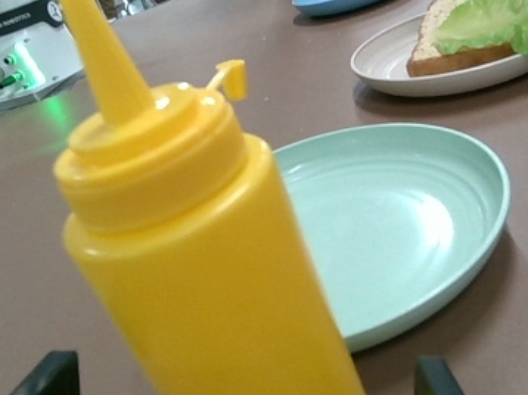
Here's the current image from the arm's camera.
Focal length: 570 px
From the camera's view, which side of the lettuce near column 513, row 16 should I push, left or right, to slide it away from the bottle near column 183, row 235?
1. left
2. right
1

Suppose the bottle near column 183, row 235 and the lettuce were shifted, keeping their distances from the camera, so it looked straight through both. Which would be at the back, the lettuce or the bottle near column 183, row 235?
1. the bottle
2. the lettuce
2

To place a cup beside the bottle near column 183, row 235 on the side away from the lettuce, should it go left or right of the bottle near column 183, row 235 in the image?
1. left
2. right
1

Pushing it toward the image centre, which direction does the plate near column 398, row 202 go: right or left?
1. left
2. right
1

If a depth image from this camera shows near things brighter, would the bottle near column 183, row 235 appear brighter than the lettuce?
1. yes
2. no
1

